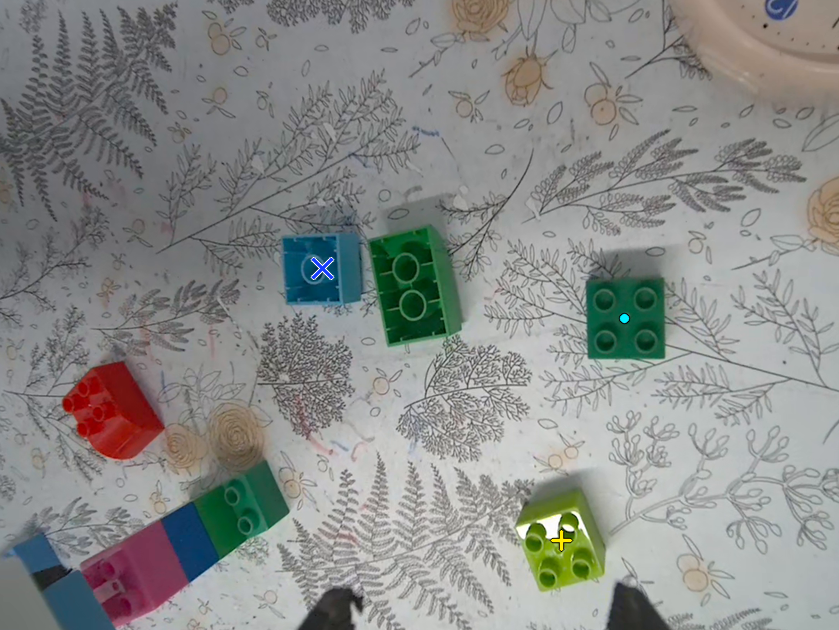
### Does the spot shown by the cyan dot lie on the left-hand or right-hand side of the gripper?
Right.

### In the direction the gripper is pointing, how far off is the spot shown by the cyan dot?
Approximately 13.1 centimeters.

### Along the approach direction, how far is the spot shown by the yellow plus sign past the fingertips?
Approximately 10.3 centimeters.

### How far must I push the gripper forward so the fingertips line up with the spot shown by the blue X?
Approximately 17.5 centimeters.

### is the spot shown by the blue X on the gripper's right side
No.

